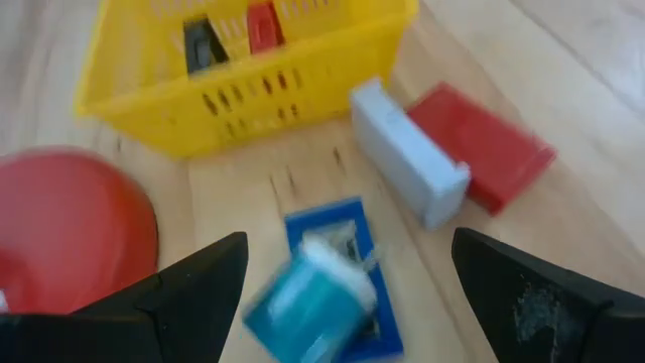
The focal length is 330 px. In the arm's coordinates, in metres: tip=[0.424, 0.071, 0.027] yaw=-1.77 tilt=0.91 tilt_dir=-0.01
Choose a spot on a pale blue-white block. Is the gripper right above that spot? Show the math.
Pale blue-white block: pixel (417, 167)
Spot straight below the gripper: (364, 262)
Offset right in the picture ~ 0.025 m
Offset up in the picture ~ 0.028 m
Picture right, in the arm's axes = (cos(yaw), sin(yaw)) = (cos(-1.77), sin(-1.77)) = (-0.198, -0.980)
Picture up, in the arm's axes = (-sin(yaw), cos(yaw)) = (0.980, -0.198)
Move = offset right * picture right + offset up * picture up = 0.025 * (-0.198, -0.980) + 0.028 * (0.980, -0.198) = (0.022, -0.030) m
Target = tip + move = (0.424, 0.071) + (0.022, -0.030) = (0.446, 0.041) m
Distance to move = sqrt(0.022**2 + (-0.030)**2) = 0.037 m
Lined up (within 0.02 m)? 0.037 >= 0.02, so no
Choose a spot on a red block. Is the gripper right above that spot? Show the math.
Red block: pixel (507, 156)
Spot straight below the gripper: (364, 262)
Offset right in the picture ~ 0.063 m
Offset up in the picture ~ 0.040 m
Picture right, in the arm's axes = (cos(yaw), sin(yaw)) = (cos(-1.77), sin(-1.77)) = (-0.198, -0.980)
Picture up, in the arm's axes = (-sin(yaw), cos(yaw)) = (0.980, -0.198)
Move = offset right * picture right + offset up * picture up = 0.063 * (-0.198, -0.980) + 0.040 * (0.980, -0.198) = (0.027, -0.070) m
Target = tip + move = (0.424, 0.071) + (0.027, -0.070) = (0.451, 0.001) m
Distance to move = sqrt(0.027**2 + (-0.070)**2) = 0.075 m
Lined up (within 0.02 m)? 0.075 >= 0.02, so no
